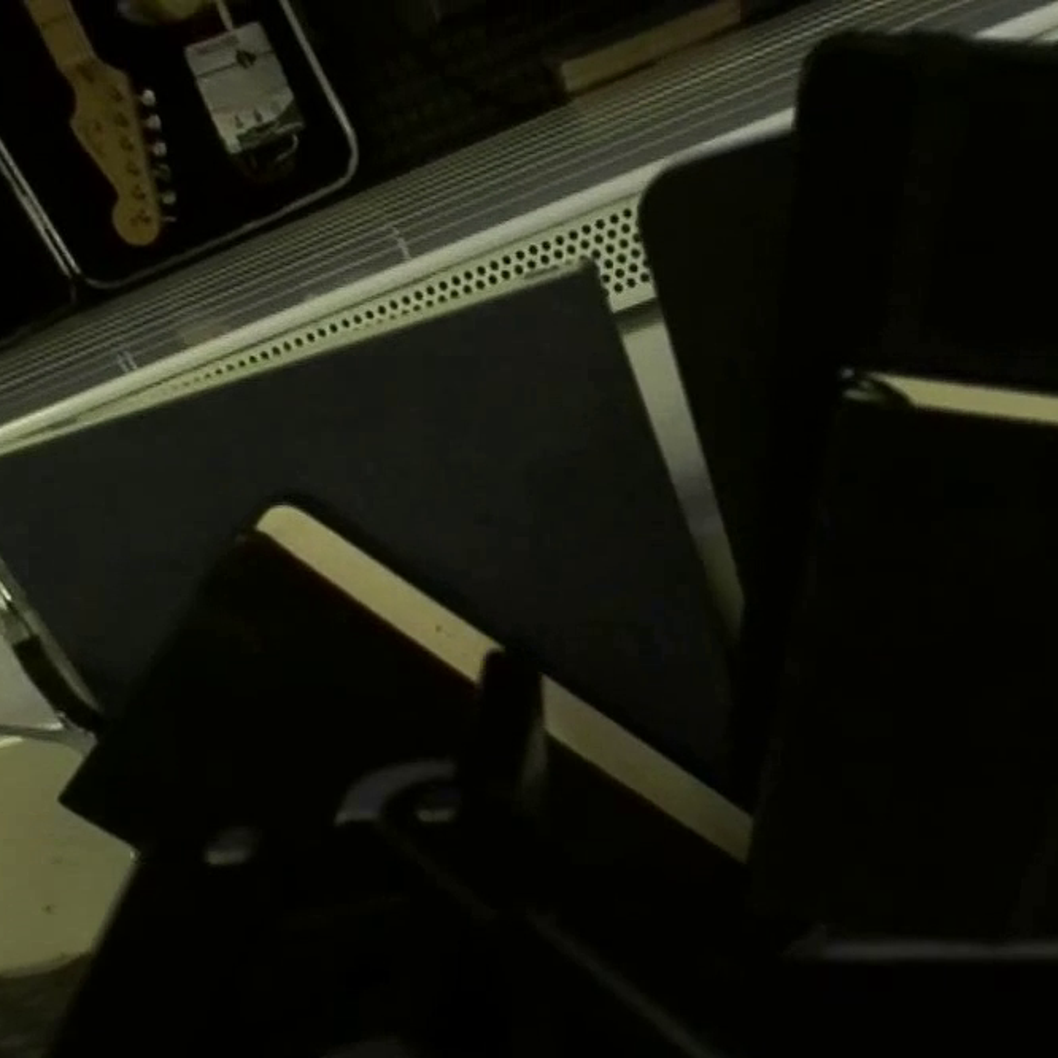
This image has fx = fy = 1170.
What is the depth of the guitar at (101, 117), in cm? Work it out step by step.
True size ≈ 9.1 cm
Edge pixels: (72, 128), (153, 98)
Size in the image = √((153 − 72)² + (128 − 98)²) = 86 px
Depth = focal length × true size / size in the image = 1170 × 9.1 / 86 = 123.8 cm
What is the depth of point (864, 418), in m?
0.178
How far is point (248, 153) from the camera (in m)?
1.186
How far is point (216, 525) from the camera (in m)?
0.238
